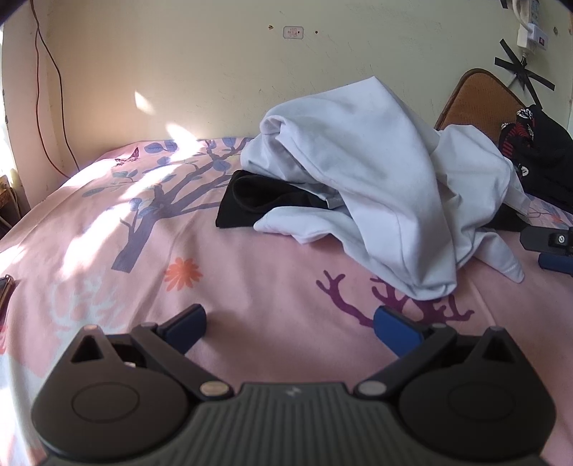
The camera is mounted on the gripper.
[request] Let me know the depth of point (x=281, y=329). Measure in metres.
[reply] 0.148 metres
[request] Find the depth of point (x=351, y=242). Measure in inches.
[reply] 6.4 inches
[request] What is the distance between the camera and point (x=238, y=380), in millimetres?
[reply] 121 millimetres
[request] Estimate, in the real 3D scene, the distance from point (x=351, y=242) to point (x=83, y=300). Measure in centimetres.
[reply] 19.9 centimetres
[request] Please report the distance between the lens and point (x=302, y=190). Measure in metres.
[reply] 0.217 metres
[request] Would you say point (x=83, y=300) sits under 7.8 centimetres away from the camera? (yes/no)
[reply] no
